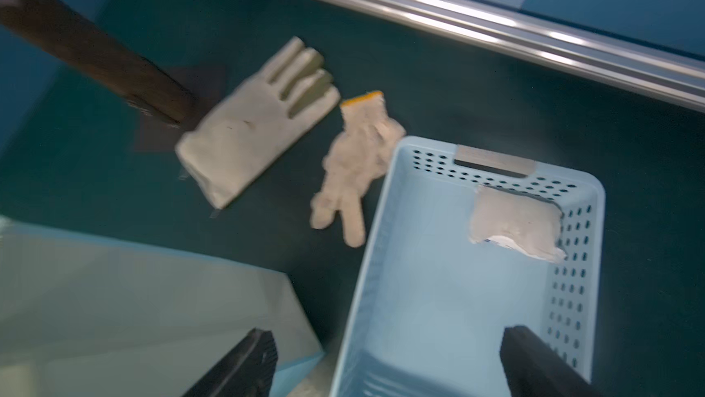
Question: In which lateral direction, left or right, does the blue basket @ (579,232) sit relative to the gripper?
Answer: Confirmed: right.

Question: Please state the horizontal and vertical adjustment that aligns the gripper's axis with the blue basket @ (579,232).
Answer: It's 20.7 cm to the right and 8.1 cm down in the gripper's frame.

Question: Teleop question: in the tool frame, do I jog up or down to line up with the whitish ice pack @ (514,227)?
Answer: Go down.

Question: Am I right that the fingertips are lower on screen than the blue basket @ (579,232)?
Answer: Yes.

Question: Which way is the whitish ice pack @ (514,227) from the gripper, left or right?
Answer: Hmm, right.

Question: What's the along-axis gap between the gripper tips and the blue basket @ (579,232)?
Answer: 18.3 cm.

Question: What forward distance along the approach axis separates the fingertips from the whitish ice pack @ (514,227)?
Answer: Around 21.0 cm to go.

